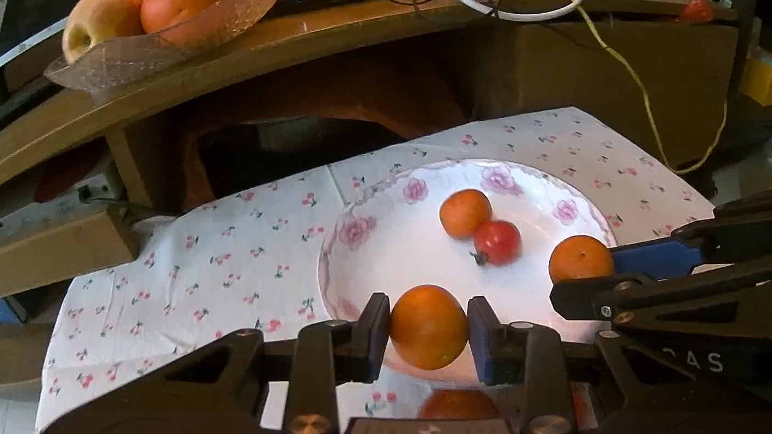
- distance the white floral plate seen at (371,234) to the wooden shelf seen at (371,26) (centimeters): 18
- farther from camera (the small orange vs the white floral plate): white floral plate
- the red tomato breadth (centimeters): 3
